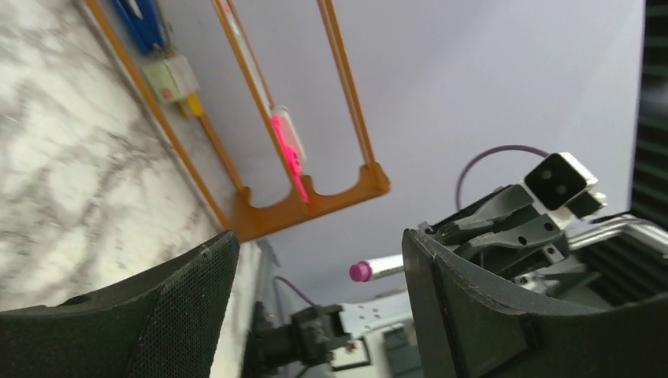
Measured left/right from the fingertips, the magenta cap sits 0.7in right.
